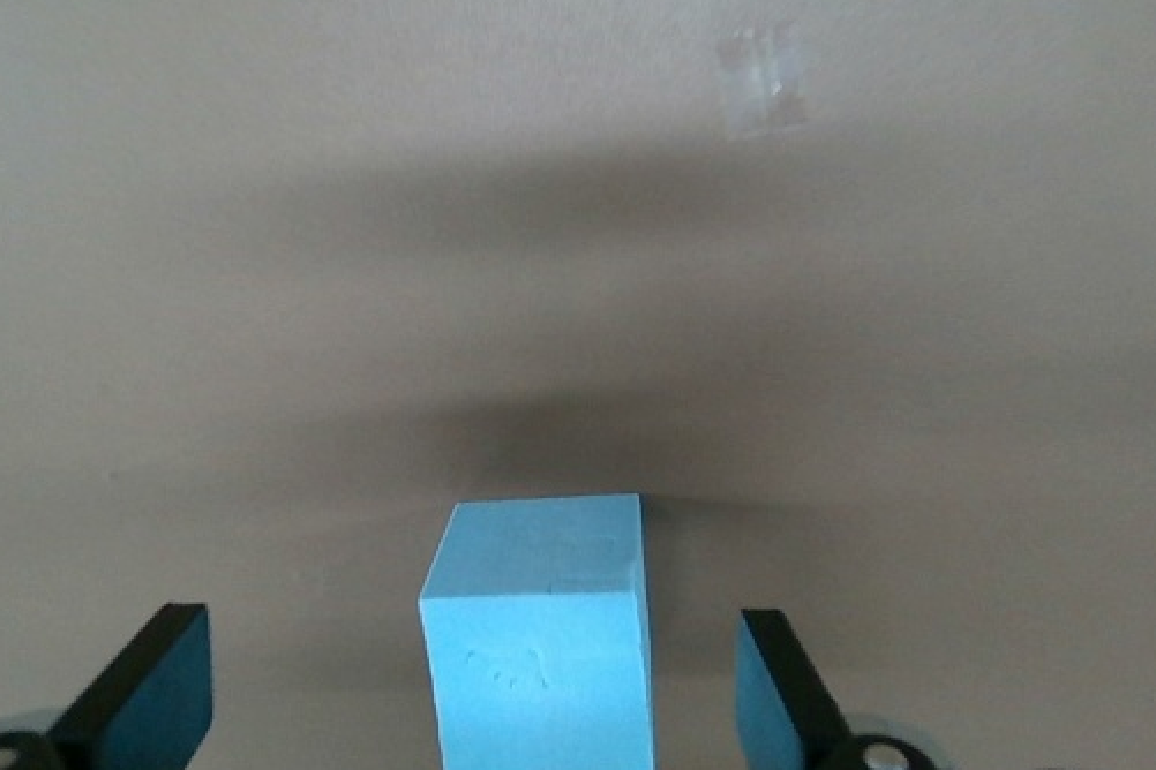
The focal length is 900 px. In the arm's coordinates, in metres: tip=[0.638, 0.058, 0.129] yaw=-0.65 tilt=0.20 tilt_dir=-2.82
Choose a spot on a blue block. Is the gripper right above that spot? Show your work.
Blue block: at (534, 607)
Going straight down, the gripper lands at: (546, 377)
Gap right in the picture ≈ 0.001 m
Gap up in the picture ≈ -0.043 m
Picture right, in the arm's axes = (cos(yaw), sin(yaw)) = (cos(-0.65), sin(-0.65)) = (0.796, -0.605)
Picture up, in the arm's axes = (-sin(yaw), cos(yaw)) = (0.605, 0.796)
Move = gap right · picture right + gap up · picture up = 0.001 · (0.796, -0.605) + (-0.043) · (0.605, 0.796) = (-0.025, -0.035) m
Target = tip + move = (0.638, 0.058) + (-0.025, -0.035) = (0.613, 0.023) m
Distance to move = √((-0.025)² + (-0.035)²) = 0.043 m
Lined up (within 0.02 m)? 0.043 ≥ 0.02, so no
